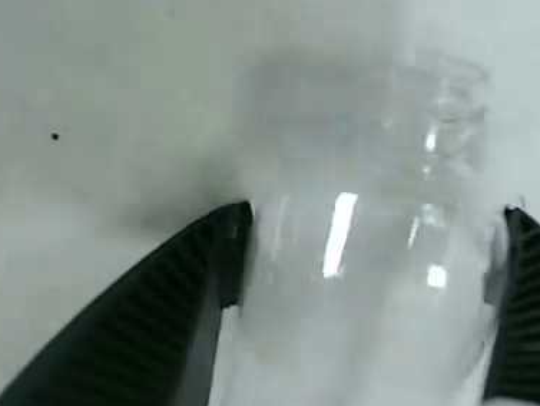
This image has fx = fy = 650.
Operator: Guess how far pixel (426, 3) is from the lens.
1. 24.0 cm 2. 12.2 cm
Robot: 2.
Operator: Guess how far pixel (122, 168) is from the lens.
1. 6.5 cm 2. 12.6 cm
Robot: 2.
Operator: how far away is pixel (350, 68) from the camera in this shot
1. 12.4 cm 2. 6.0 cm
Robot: 1.
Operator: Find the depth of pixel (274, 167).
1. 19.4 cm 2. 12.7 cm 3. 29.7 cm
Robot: 2.
